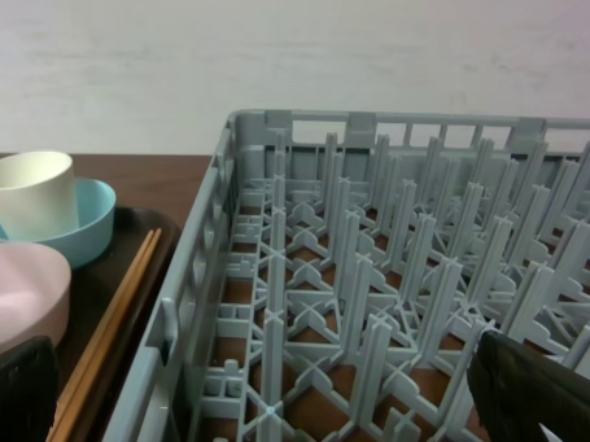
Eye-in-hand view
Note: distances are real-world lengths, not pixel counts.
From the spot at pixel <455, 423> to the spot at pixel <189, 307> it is 16.4 cm.
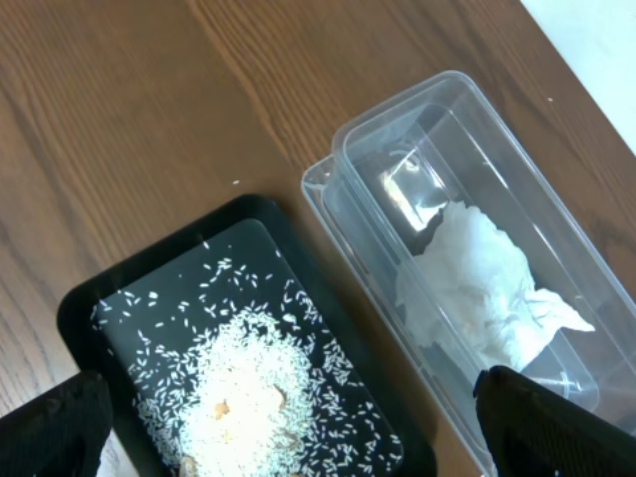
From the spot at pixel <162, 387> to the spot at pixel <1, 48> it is 34.0 cm.
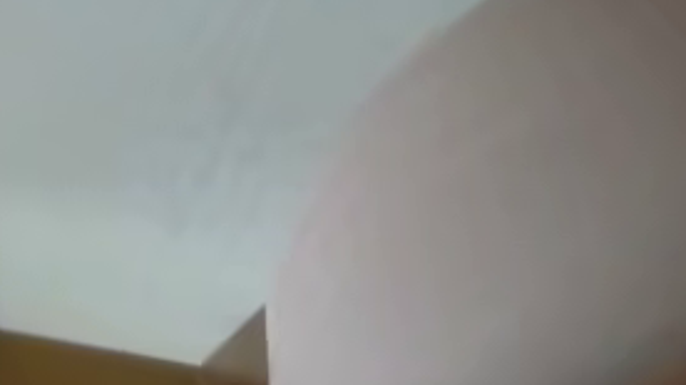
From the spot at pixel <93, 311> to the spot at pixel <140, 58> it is 72.3 cm.
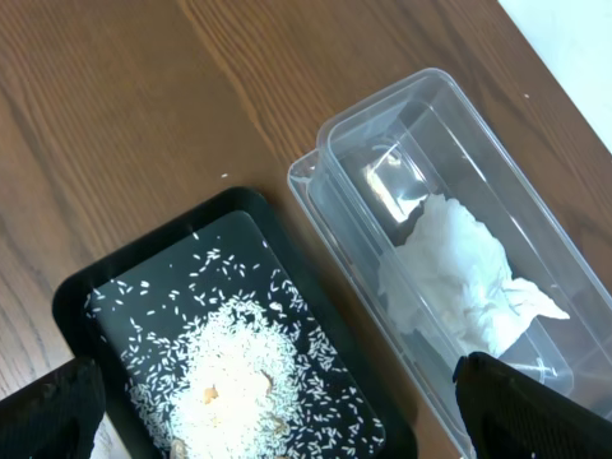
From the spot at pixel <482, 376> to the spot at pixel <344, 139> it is 29.6 cm.
